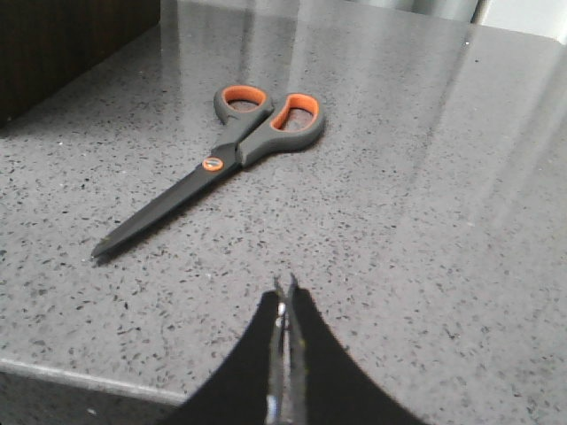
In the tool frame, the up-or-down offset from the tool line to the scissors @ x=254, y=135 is 2.1cm up.
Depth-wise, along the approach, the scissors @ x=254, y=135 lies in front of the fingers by 14.7cm.
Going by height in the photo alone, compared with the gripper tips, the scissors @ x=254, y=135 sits higher.
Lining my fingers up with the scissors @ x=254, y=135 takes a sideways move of 1.7cm to the left.
